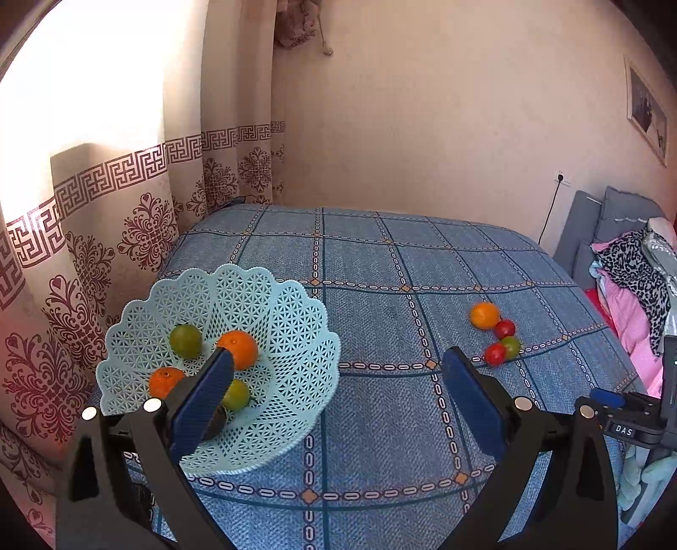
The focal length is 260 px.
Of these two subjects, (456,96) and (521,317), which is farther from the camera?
(456,96)

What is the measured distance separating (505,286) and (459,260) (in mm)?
98

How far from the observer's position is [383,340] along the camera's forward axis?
284 millimetres

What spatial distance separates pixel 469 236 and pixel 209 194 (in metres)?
0.641

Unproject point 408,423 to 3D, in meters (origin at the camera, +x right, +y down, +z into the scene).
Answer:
(0.066, 0.133, 0.204)

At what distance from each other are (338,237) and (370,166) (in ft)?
2.572

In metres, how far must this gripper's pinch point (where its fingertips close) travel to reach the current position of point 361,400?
0.120

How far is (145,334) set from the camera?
21.0 cm

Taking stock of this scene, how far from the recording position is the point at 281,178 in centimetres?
109.8

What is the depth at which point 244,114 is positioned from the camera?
61.3 cm

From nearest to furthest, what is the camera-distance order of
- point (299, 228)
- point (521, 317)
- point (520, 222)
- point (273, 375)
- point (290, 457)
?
point (290, 457)
point (273, 375)
point (521, 317)
point (299, 228)
point (520, 222)

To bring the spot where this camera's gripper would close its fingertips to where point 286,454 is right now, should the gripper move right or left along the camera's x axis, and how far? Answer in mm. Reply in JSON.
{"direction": "left", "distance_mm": 39}

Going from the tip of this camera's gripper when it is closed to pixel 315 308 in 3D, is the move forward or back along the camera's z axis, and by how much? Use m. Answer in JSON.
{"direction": "forward", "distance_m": 0.111}

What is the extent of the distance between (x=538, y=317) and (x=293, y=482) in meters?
0.404

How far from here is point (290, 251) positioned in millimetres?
399

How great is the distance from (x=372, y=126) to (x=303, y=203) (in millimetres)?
488

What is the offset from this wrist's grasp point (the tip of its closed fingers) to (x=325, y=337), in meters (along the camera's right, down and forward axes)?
(-0.009, 0.017, 0.091)

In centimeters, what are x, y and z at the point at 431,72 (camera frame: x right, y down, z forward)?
(42.3, -90.8, 83.0)

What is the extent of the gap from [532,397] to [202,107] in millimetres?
772

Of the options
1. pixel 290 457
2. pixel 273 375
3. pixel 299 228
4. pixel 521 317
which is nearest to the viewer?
pixel 290 457

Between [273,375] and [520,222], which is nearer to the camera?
[273,375]

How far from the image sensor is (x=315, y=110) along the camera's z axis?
95.5 centimetres

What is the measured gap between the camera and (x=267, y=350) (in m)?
0.252

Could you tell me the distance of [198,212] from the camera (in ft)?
1.593

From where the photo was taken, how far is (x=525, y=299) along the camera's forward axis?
35.3cm

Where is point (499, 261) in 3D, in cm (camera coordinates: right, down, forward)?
(32.5, -3.3, 44.6)
